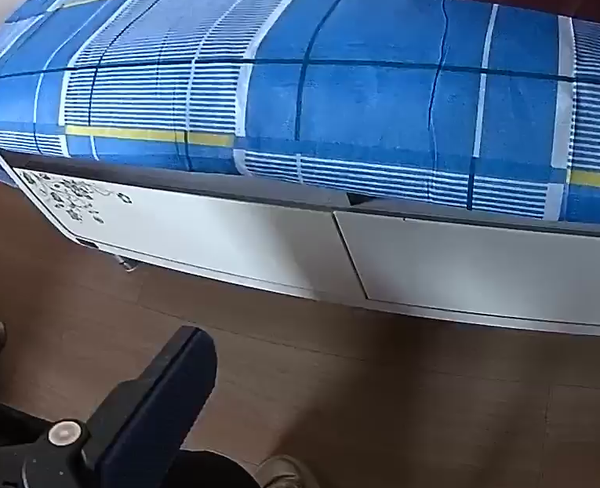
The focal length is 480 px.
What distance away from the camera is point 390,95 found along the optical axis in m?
0.23

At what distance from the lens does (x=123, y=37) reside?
0.34 meters

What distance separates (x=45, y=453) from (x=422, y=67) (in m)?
0.22

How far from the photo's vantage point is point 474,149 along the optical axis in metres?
0.21

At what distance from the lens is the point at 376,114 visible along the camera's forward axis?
230 mm

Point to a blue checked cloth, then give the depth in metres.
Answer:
[340,78], 0.239 metres

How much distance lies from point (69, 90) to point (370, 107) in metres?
0.26

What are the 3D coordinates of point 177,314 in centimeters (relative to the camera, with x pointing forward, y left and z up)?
(70.2, 18.5, -10.6)

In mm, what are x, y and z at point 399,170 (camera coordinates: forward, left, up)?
(232, -49, 36)

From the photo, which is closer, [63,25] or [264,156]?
[264,156]

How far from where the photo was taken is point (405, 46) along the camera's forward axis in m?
0.23

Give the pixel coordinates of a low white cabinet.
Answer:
(576, 276)

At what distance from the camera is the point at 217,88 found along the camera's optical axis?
0.909 feet

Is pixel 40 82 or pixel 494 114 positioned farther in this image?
pixel 40 82

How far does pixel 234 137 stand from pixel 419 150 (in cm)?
11.3

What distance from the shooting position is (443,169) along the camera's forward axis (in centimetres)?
22.0

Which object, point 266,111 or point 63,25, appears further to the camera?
point 63,25

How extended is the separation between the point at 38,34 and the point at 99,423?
50.2 centimetres

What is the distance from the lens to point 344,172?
24.9 cm
